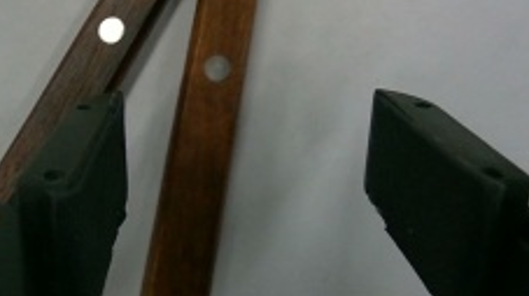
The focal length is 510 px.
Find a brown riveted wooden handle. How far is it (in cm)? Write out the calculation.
Location: (201, 143)
Edges: (175, 118), (235, 128)
Apparent size = √((235 - 175)² + (128 - 118)²) = 61 px
True size ≈ 1.4 cm
Depth = focal length × true size / apparent size = 510 × 1.4 / 61 = 11.7 cm
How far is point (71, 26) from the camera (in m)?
0.13
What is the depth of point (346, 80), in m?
0.13
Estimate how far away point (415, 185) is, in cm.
8.4
